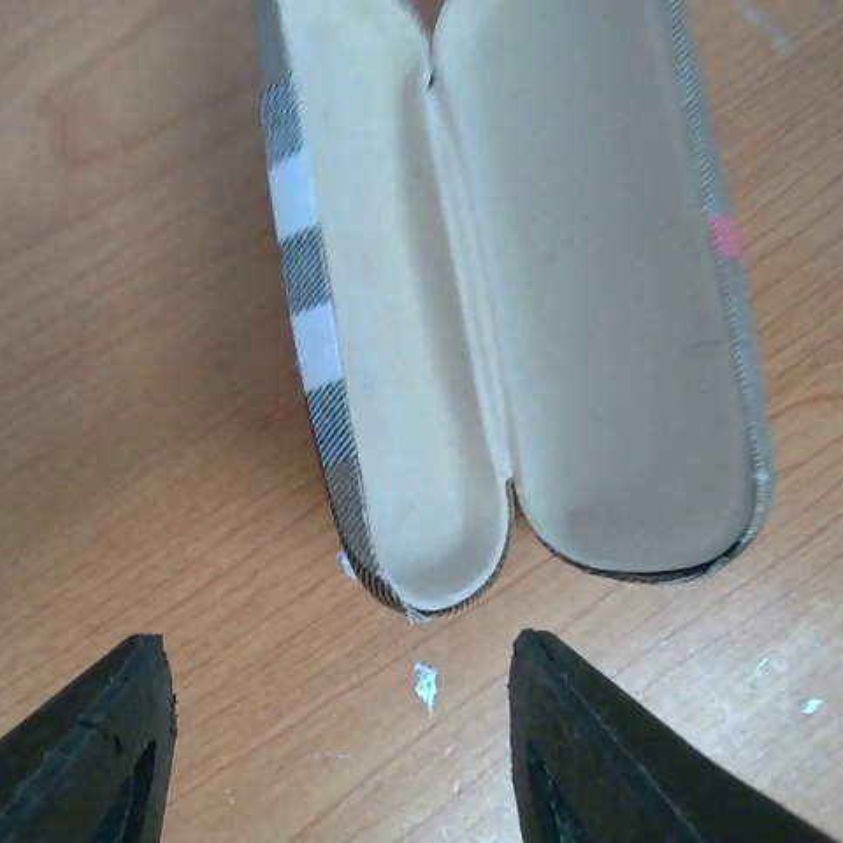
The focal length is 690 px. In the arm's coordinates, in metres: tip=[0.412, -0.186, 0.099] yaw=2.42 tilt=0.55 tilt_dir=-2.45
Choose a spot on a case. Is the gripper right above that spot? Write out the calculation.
Case: at (508, 232)
Going straight down, the gripper lands at: (307, 593)
Gap right in the image ≈ 0.055 m
Gap up in the image ≈ 0.098 m
Image right, in the arm's axes = (cos(yaw), sin(yaw)) = (cos(2.42), sin(2.42)) = (-0.751, 0.661)
Image up, in the arm's axes = (-sin(yaw), cos(yaw)) = (-0.661, -0.751)
Move = gap right × image right + gap up × image up = 0.055 × (-0.751, 0.661) + 0.098 × (-0.661, -0.751) = (-0.106, -0.037) m
New position = tip + move = (0.412, -0.186) + (-0.106, -0.037) = (0.306, -0.223) m
Length of the move = √((-0.106)² + (-0.037)²) = 0.112 m
Lined up (within 0.02 m)? 0.112 ≥ 0.02, so no
